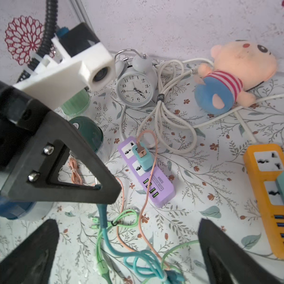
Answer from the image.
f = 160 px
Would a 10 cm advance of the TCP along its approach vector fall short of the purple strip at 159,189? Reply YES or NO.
YES.
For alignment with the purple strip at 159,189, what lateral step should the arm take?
57 mm to the right.
